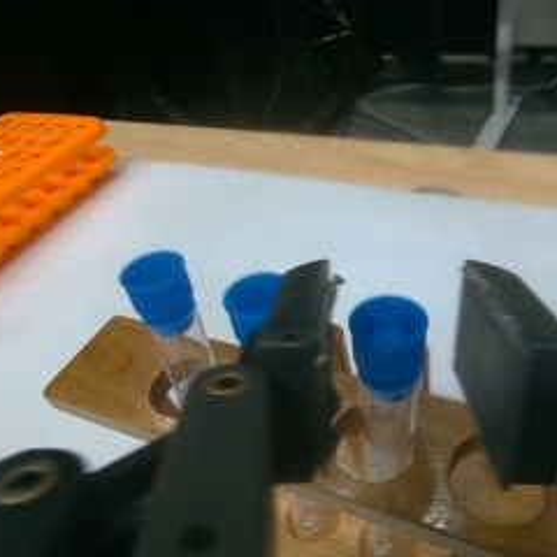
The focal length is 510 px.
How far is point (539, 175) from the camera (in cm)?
38.0
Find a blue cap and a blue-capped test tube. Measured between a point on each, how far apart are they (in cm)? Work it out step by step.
Blue cap: at (388, 319), depth ≈ 8.8 cm
Blue-capped test tube: at (156, 284), depth ≈ 12.5 cm
Gap across the image ≈ 5.4 cm
Depth gap = 12.5 - 8.8 = 3.7 cm
Total distance = √(gap across the image² + depth gap²) = √(5.4² + 3.7²) = 6.5 cm
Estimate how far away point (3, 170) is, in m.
0.371
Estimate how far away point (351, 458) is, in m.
0.125
